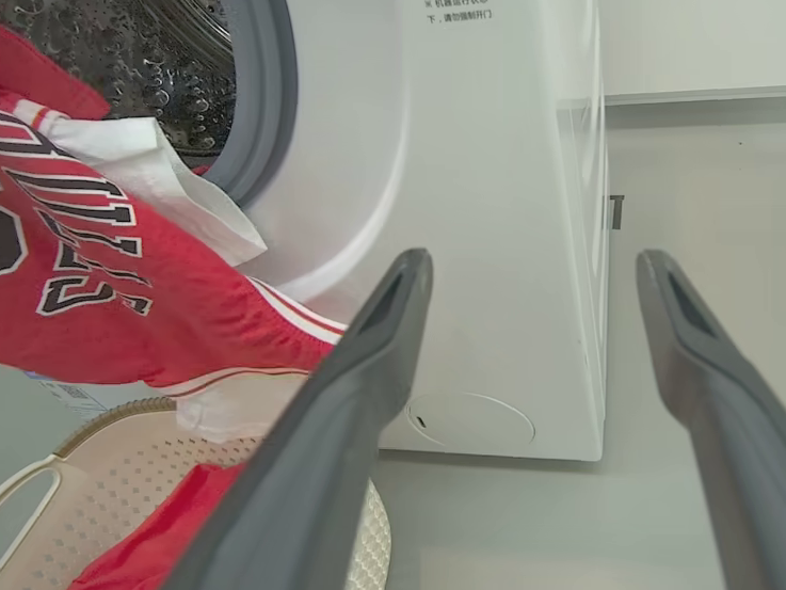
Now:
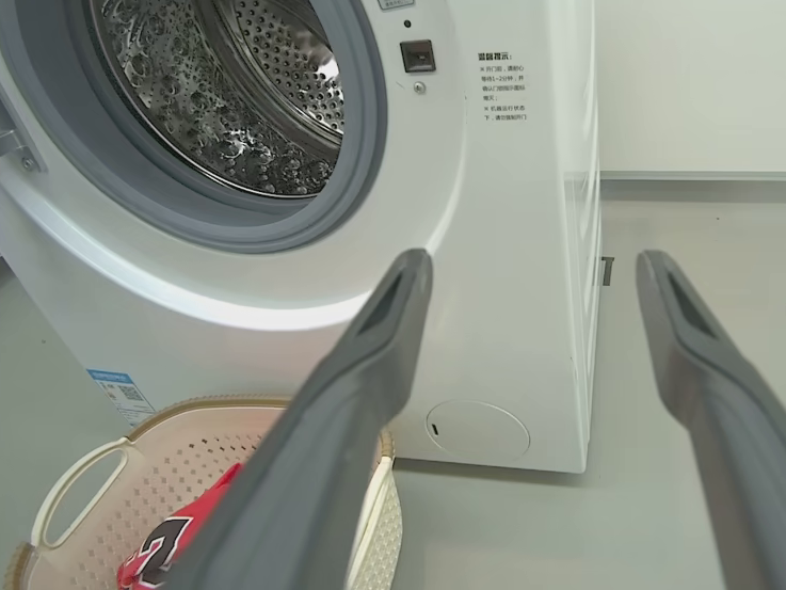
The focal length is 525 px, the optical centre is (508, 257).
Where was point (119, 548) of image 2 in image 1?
[65, 579]
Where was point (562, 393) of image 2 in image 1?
[568, 378]
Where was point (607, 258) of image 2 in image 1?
[616, 197]
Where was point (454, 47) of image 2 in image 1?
out of view
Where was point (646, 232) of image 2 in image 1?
[657, 162]
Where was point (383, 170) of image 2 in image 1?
[303, 109]
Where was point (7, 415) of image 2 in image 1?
out of view
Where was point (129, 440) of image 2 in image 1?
[60, 456]
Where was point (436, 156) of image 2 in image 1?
[371, 84]
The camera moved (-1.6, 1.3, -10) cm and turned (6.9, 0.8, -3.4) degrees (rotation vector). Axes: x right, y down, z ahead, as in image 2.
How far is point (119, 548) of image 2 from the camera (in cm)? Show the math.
Match in image 1: (65, 579)
Lens distortion: too large to triangulate
Depth ≈ 44.9 cm
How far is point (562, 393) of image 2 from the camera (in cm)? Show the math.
Match in image 1: (568, 378)
Lens distortion: small
Without the rotation = (568, 378) rotated by (-6.9, -0.8, 3.4) degrees = (553, 450)
Shift in y = 450 - 393 = 57 px
Pixels from centre = 450 - 257 = 193 px
Depth = (focal length · move down - pixels from centre · move ahead) / shift = (525 · 1.3 - 193 · (-10)) / 57 = (682.5 - (-1930)) / 57 = 2612.5 / 57 = 45.8 cm
